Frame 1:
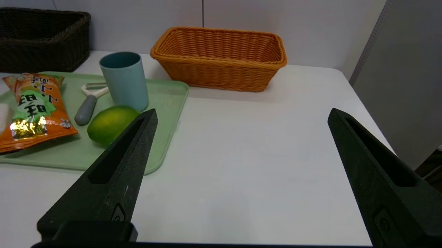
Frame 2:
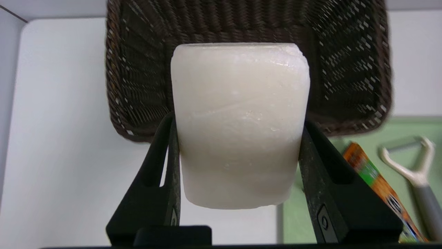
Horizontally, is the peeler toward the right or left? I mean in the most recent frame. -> Right
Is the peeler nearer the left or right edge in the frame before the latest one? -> Left
